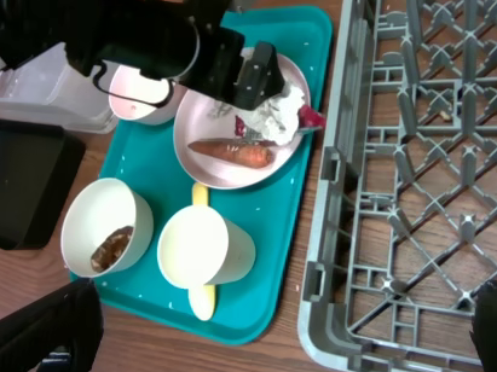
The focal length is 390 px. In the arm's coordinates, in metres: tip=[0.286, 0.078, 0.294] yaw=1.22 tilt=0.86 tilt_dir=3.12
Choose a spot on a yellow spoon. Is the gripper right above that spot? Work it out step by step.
Yellow spoon: at (200, 193)
Spot straight below the gripper: (402, 306)
Gap right in the picture ≈ -0.230 m
Gap up in the picture ≈ 0.128 m
Picture right, in the arm's axes = (cos(yaw), sin(yaw)) = (cos(1.22), sin(1.22)) = (0.344, 0.939)
Picture up, in the arm's axes = (-sin(yaw), cos(yaw)) = (-0.939, 0.344)
Move = gap right × picture right + gap up × picture up = -0.230 × (0.344, 0.939) + 0.128 × (-0.939, 0.344) = (-0.199, -0.172) m
Target = tip + move = (0.286, 0.078) + (-0.199, -0.172) = (0.087, -0.094) m
Distance to move = √((-0.199)² + (-0.172)²) = 0.263 m
Lined up (within 0.02 m)? 0.263 ≥ 0.02, so no
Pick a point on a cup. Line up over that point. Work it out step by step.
Cup: at (206, 244)
Spot straight below the gripper: (402, 306)
Gap right in the picture ≈ -0.172 m
Gap up in the picture ≈ 0.054 m
Picture right, in the arm's axes = (cos(yaw), sin(yaw)) = (cos(1.22), sin(1.22)) = (0.344, 0.939)
Picture up, in the arm's axes = (-sin(yaw), cos(yaw)) = (-0.939, 0.344)
Move = gap right × picture right + gap up × picture up = -0.172 × (0.344, 0.939) + 0.054 × (-0.939, 0.344) = (-0.110, -0.143) m
Target = tip + move = (0.286, 0.078) + (-0.110, -0.143) = (0.176, -0.065) m
Distance to move = √((-0.110)² + (-0.143)²) = 0.180 m
Lined up before moving (within 0.02 m)? 0.180 ≥ 0.02, so no
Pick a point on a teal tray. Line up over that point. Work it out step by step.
Teal tray: at (261, 205)
Spot straight below the gripper: (402, 306)
Gap right in the picture ≈ -0.148 m
Gap up in the picture ≈ 0.107 m
Picture right, in the arm's axes = (cos(yaw), sin(yaw)) = (cos(1.22), sin(1.22)) = (0.344, 0.939)
Picture up, in the arm's axes = (-sin(yaw), cos(yaw)) = (-0.939, 0.344)
Move = gap right × picture right + gap up × picture up = -0.148 × (0.344, 0.939) + 0.107 × (-0.939, 0.344) = (-0.151, -0.102) m
Target = tip + move = (0.286, 0.078) + (-0.151, -0.102) = (0.135, -0.024) m
Distance to move = √((-0.151)² + (-0.102)²) = 0.182 m
Lined up before moving (within 0.02 m)? 0.182 ≥ 0.02, so no
